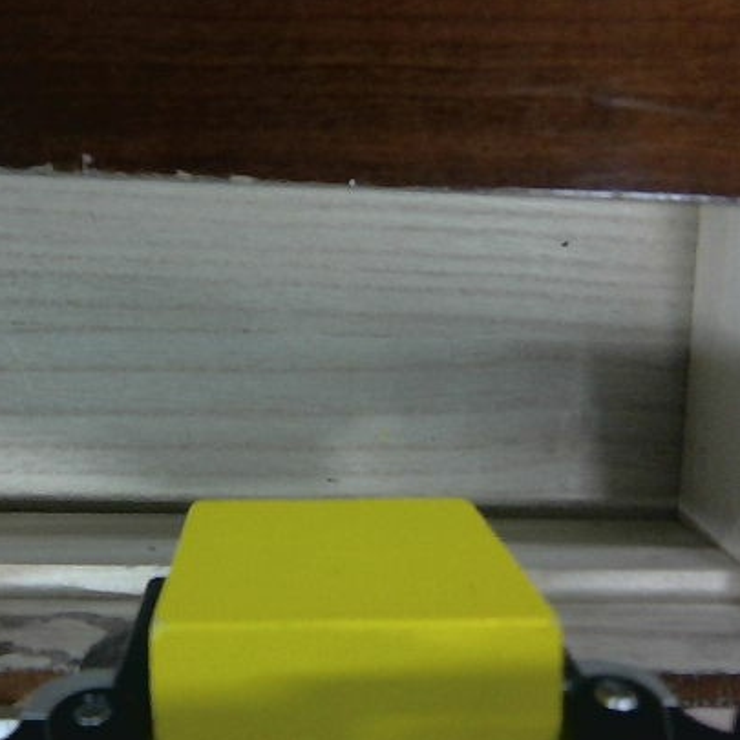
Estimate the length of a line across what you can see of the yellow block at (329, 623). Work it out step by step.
Real size ≈ 5.2 cm
Endpoints: (154, 623), (556, 623)
Apparent size = 556 − 154 = 402 px
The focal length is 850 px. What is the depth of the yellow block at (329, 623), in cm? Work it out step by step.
Depth = focal length × real size / apparent size = 850 × 5.2 / 402 = 11.0 cm
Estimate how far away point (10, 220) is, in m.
0.223
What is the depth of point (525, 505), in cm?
23.5
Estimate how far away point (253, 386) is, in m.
0.230
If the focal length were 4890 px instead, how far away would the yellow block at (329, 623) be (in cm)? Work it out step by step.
Depth = focal length × real size / apparent size = 4890 × 5.2 / 402 = 63.3 cm
